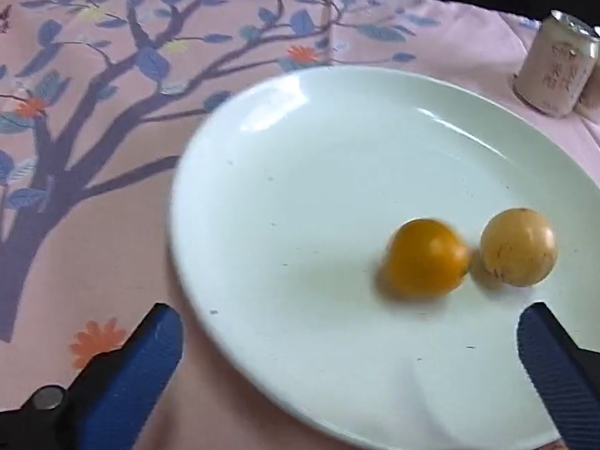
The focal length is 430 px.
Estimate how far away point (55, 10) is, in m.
0.341
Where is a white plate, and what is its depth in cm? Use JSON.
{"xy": [284, 149], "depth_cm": 25.1}
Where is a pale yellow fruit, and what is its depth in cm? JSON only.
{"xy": [518, 247], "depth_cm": 19.8}
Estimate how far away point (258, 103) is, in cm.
24.8
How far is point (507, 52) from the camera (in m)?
0.464
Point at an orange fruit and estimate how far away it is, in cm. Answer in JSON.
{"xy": [425, 267], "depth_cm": 18.0}
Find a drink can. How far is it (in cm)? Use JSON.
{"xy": [558, 73], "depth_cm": 35.5}
